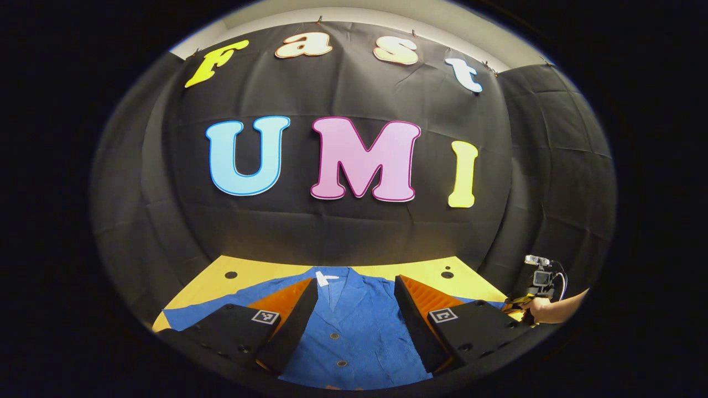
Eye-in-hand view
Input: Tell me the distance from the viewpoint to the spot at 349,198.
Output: 61.6 centimetres
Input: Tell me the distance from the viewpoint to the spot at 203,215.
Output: 58.2 centimetres
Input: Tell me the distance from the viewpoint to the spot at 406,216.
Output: 65.7 centimetres
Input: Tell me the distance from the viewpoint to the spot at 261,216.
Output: 61.2 centimetres
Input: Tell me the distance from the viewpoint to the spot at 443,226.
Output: 69.2 centimetres
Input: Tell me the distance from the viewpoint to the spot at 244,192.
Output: 56.7 centimetres
